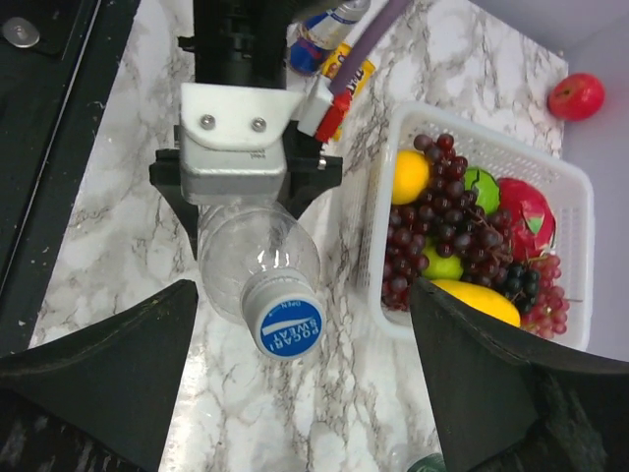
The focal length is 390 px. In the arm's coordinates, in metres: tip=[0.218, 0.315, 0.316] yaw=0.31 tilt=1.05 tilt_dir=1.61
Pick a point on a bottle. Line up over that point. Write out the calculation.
Bottle: at (258, 258)
Where the gripper would land: (301, 289)
Offset right in the picture ≈ -0.007 m
Offset up in the picture ≈ 0.014 m
Picture right, in the arm's axes = (cos(yaw), sin(yaw)) = (cos(0.31), sin(0.31)) = (0.952, 0.305)
Picture up, in the arm's axes = (-sin(yaw), cos(yaw)) = (-0.305, 0.952)
Move = offset right · picture right + offset up · picture up = -0.007 · (0.952, 0.305) + 0.014 · (-0.305, 0.952) = (-0.011, 0.011) m
Goal = tip + move = (0.218, 0.315) + (-0.011, 0.011) = (0.207, 0.326) m
Distance to move = √((-0.011)² + 0.011²) = 0.016 m
Already lined up (within 0.02 m)? 0.016 < 0.02, so yes
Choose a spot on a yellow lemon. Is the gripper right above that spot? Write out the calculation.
Yellow lemon: at (411, 166)
Where the gripper would land: (301, 289)
Offset right in the picture ≈ 0.236 m
Offset up in the picture ≈ 0.142 m
Picture right, in the arm's axes = (cos(yaw), sin(yaw)) = (cos(0.31), sin(0.31)) = (0.952, 0.305)
Picture up, in the arm's axes = (-sin(yaw), cos(yaw)) = (-0.305, 0.952)
Move = offset right · picture right + offset up · picture up = 0.236 · (0.952, 0.305) + 0.142 · (-0.305, 0.952) = (0.181, 0.207) m
Goal = tip + move = (0.218, 0.315) + (0.181, 0.207) = (0.399, 0.522) m
Distance to move = √(0.181² + 0.207²) = 0.275 m
Lined up (within 0.02 m)? 0.275 ≥ 0.02, so no
